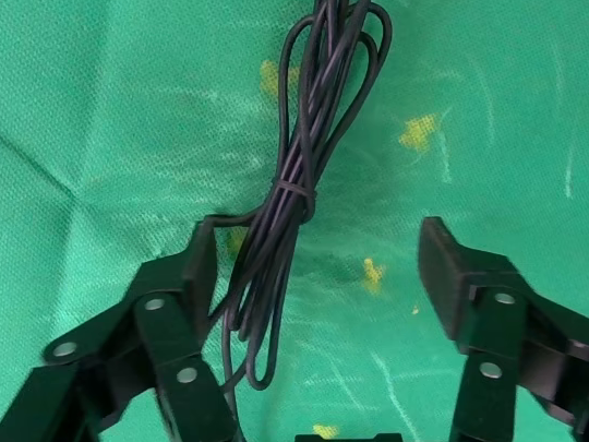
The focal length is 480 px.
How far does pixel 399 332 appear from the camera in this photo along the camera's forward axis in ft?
0.706

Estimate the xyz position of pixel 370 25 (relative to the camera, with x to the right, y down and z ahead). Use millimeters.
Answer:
(27, -70, 171)

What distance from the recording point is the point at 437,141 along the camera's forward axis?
19.1cm

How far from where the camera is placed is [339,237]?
196 millimetres

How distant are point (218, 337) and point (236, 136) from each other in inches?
3.24

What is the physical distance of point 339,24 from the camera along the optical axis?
0.518 feet

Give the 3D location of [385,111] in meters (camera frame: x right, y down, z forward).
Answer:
(0.035, -0.042, 0.183)

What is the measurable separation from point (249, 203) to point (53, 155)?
71 millimetres

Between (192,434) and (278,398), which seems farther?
(278,398)

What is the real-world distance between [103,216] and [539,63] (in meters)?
0.179

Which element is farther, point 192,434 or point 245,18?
point 245,18

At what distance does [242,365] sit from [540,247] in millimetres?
142

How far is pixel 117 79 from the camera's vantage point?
0.162 m

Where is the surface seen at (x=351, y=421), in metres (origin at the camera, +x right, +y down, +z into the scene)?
(0.027, 0.096, 0.226)

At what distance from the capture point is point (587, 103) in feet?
0.649

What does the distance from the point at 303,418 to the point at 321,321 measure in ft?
0.168

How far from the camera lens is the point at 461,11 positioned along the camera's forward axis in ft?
0.582

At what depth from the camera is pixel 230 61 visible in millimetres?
168

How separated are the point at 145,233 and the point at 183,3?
0.271 ft

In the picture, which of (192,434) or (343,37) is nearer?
(192,434)

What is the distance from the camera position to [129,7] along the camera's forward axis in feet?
0.513
